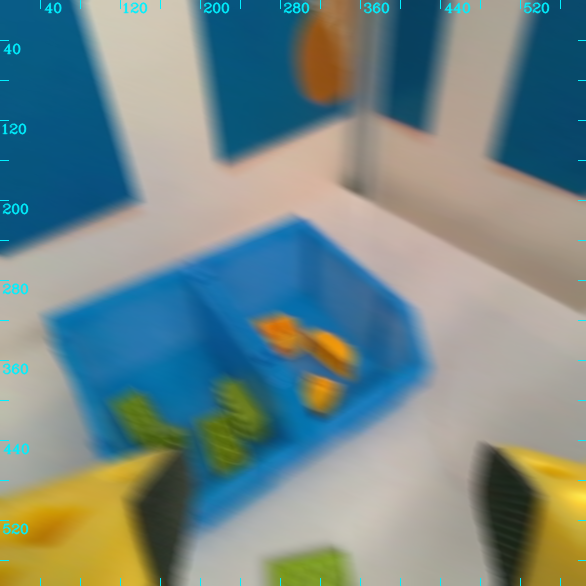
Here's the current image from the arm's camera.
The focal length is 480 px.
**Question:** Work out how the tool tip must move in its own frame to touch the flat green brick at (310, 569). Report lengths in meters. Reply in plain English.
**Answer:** 0.016 m to the left, 0.310 m down and 0.190 m forward in the hand's frame.

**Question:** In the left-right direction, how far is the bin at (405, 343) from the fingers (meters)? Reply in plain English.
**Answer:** 0.078 m to the right, roughly.

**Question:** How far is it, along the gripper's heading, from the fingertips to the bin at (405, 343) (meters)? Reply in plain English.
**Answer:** Approximately 0.361 m.

